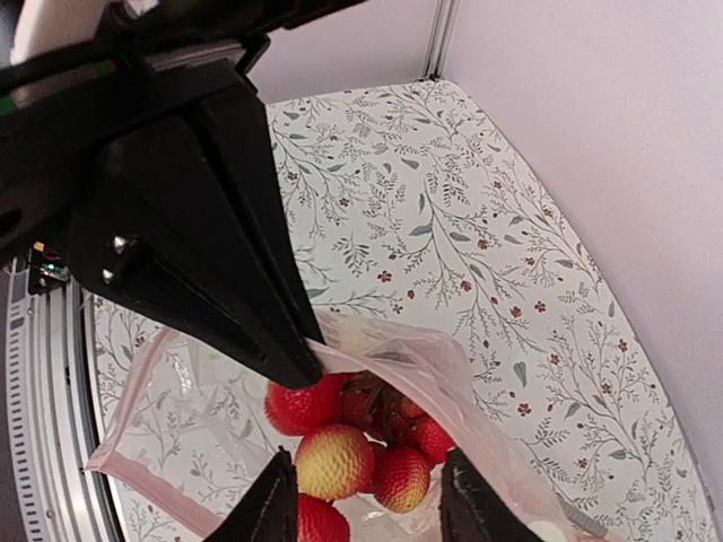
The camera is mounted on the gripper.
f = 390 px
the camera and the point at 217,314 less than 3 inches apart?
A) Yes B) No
B)

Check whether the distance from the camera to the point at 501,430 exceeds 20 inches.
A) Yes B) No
B)

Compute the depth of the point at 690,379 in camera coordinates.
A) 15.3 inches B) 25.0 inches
A)

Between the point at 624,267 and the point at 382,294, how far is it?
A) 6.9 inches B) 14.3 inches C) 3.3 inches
B)

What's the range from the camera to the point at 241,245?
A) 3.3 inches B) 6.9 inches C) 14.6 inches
A)

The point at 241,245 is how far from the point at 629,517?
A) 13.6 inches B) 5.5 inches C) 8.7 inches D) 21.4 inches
D)

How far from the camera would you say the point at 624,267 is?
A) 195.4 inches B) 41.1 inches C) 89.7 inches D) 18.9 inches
D)

